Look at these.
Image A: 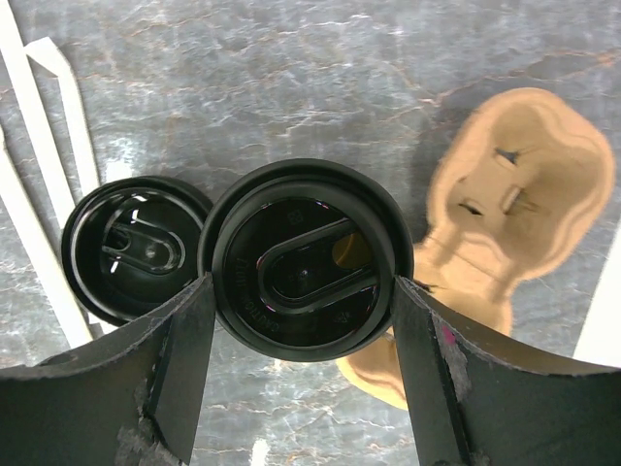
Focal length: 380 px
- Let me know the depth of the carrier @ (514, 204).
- approximately 0.270 m
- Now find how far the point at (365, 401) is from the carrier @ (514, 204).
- approximately 0.190 m
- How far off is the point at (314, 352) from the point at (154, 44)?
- approximately 0.216 m
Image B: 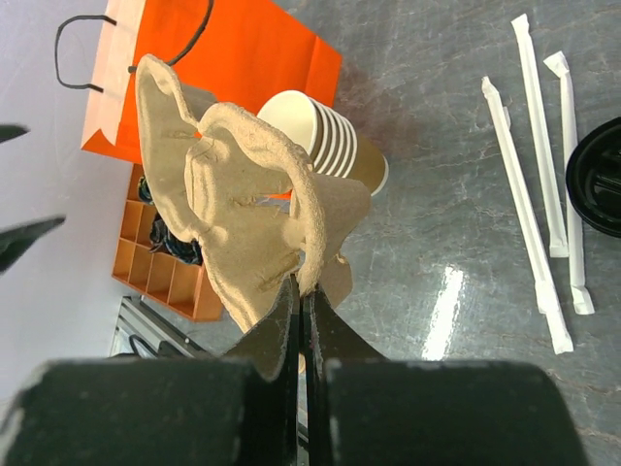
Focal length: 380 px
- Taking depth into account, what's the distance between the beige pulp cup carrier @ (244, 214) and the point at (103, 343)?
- approximately 0.855 m
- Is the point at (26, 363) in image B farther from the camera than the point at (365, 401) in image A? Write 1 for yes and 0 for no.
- 1
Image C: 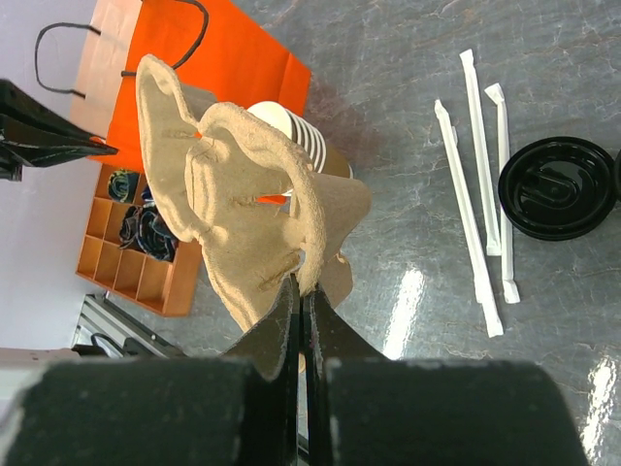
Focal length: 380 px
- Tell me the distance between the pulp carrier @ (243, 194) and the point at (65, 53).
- approximately 0.780 m
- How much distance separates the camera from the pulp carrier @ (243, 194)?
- approximately 0.188 m
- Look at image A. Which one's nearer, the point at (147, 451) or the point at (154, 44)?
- the point at (147, 451)
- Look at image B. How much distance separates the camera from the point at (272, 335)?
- approximately 0.089 m
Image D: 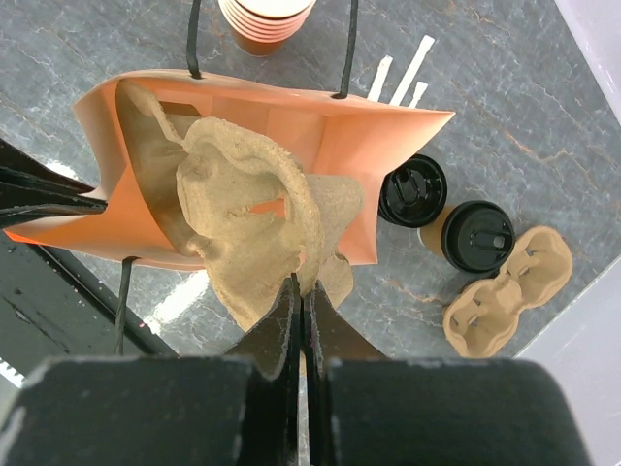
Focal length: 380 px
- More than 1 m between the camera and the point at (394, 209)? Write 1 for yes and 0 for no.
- 0
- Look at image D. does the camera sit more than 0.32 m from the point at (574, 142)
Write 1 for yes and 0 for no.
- 1
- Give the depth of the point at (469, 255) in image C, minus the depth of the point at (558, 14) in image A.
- 0.155 m
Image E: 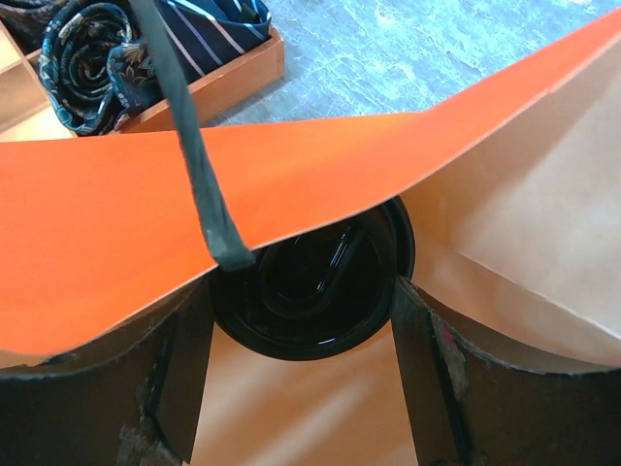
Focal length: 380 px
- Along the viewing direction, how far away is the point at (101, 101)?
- approximately 0.263 m
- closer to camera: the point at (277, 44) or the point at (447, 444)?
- the point at (447, 444)
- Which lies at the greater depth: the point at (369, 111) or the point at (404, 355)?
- the point at (369, 111)
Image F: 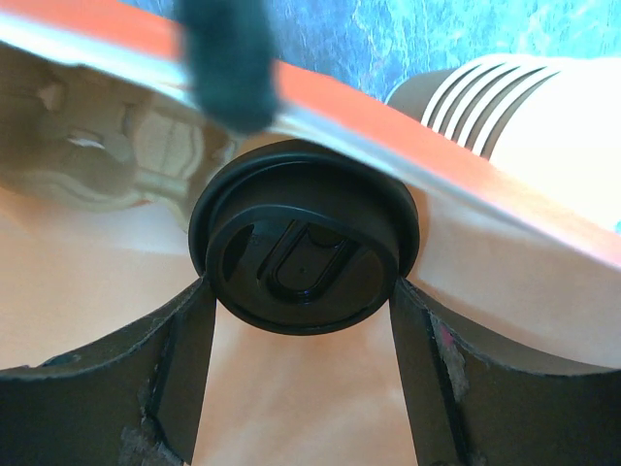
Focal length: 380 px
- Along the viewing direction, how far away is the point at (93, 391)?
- approximately 0.061 m
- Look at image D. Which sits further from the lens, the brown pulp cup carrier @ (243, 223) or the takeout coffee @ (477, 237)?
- the takeout coffee
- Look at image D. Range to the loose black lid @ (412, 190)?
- approximately 0.478 m
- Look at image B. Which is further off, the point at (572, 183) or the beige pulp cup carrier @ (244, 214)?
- the point at (572, 183)
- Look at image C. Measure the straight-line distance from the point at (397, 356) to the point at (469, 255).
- approximately 0.141 m
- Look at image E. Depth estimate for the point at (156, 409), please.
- approximately 0.087 m
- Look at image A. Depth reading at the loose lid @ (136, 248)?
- approximately 0.229 m
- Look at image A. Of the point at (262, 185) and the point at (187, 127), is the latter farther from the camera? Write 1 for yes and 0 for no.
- 1
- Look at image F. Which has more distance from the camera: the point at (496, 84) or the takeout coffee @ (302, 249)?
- the point at (496, 84)
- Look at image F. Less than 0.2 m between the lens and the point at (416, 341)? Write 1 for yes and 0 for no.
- 1
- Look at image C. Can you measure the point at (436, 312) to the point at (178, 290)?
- approximately 0.421 m
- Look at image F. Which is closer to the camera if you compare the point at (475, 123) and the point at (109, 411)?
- the point at (109, 411)
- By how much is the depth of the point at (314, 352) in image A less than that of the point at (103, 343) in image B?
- 0.720 m
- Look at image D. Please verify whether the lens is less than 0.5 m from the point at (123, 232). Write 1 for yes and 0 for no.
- 1
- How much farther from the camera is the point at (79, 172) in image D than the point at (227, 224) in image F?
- 0.304 m
